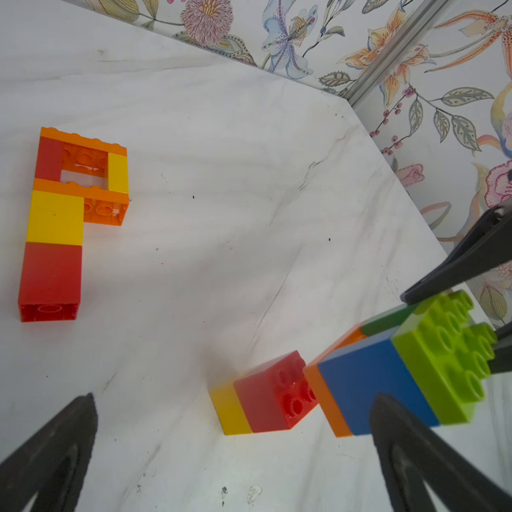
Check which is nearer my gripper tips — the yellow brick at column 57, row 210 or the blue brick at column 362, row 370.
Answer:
blue brick
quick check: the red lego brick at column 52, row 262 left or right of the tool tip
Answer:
left
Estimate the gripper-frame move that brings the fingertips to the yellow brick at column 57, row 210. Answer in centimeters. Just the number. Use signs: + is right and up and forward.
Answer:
(-12.2, 2.1, 12.5)
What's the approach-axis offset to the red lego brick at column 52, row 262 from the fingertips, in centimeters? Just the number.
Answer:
9.6
